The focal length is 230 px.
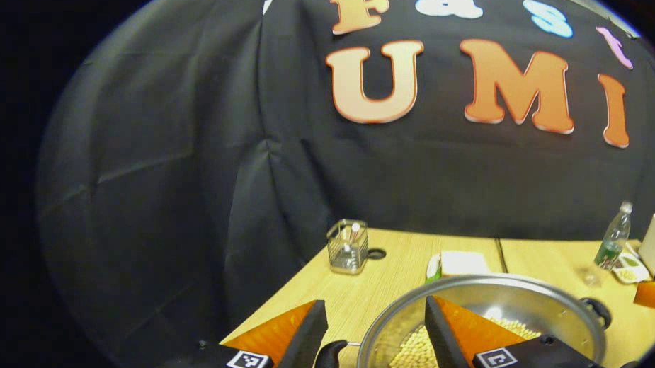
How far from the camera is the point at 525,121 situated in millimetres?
373

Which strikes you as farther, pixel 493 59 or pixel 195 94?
pixel 195 94

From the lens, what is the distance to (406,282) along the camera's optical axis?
0.399 m

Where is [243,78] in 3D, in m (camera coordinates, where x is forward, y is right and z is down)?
(0.675, -0.312, -0.423)

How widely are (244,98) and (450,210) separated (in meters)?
0.776

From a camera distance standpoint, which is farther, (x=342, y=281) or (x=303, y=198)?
(x=303, y=198)

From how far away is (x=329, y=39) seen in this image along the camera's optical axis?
1.891 feet

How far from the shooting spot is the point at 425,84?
1.627ft

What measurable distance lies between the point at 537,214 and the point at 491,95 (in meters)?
0.400

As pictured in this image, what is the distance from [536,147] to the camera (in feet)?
1.234

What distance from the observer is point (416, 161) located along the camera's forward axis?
57.7 centimetres

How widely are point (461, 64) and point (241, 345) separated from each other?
2.220ft

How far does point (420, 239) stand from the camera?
570 mm

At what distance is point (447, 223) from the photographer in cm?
57.3

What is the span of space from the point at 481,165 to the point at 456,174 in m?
0.076

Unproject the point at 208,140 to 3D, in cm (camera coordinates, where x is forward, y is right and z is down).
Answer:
(61.9, -37.6, -15.7)

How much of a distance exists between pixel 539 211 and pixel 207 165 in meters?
0.985

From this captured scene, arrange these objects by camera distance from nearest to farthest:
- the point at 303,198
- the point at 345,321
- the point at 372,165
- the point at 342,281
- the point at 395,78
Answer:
the point at 345,321, the point at 342,281, the point at 395,78, the point at 372,165, the point at 303,198

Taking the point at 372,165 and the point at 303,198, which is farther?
the point at 303,198

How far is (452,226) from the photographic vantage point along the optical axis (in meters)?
0.564

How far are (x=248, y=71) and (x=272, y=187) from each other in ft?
1.638

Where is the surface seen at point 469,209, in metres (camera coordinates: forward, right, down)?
(0.526, 0.389, 0.077)

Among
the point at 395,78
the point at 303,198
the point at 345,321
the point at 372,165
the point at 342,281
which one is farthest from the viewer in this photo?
the point at 303,198
